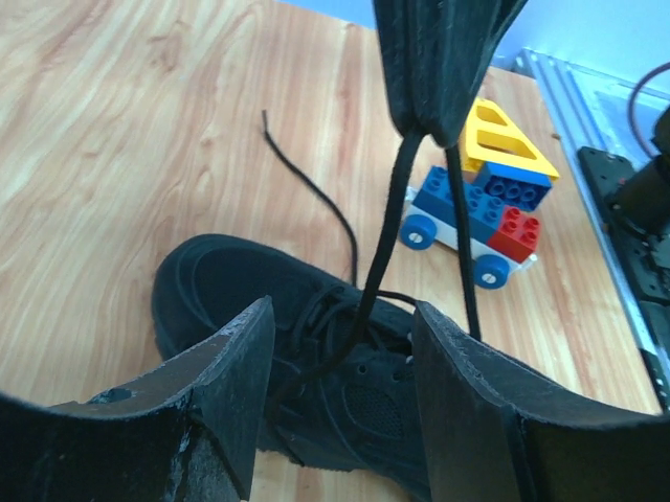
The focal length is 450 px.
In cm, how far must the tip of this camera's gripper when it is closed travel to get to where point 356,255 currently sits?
18.5

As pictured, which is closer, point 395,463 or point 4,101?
point 395,463

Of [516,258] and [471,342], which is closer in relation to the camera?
[471,342]

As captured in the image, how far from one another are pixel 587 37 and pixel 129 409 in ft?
2.468

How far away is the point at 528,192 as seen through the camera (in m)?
0.409

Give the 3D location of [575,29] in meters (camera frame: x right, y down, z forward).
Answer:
(0.333, -0.307, 0.616)

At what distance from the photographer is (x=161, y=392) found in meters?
0.075

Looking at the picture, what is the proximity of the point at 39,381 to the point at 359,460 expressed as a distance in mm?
170

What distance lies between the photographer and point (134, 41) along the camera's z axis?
16.29 inches

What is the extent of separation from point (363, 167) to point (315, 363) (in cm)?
23.3

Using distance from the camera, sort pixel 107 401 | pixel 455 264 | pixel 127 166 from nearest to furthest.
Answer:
pixel 107 401
pixel 127 166
pixel 455 264

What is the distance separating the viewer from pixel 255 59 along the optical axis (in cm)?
44.7

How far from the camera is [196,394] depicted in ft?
0.243

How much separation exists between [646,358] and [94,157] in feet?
1.490

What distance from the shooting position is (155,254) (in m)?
0.295

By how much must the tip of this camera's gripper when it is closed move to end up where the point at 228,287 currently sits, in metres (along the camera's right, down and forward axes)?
(-0.055, -0.001, 0.074)

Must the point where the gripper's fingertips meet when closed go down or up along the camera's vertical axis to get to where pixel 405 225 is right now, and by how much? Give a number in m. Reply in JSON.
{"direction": "up", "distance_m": 0.038}

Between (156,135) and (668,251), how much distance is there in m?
0.477

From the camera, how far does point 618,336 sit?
0.361 meters

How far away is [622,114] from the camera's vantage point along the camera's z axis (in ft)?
1.958

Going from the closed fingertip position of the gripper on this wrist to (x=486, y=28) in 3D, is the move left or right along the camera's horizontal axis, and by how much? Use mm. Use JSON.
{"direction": "right", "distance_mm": 28}

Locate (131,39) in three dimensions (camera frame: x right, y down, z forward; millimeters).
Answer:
(-184, -192, 414)

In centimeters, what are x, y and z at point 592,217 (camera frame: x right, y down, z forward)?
(25.9, -3.4, 44.8)

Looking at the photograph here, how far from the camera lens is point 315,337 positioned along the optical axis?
207mm

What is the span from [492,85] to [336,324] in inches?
17.78

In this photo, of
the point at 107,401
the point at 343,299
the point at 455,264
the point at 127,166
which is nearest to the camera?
the point at 107,401

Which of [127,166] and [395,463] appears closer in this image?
[395,463]
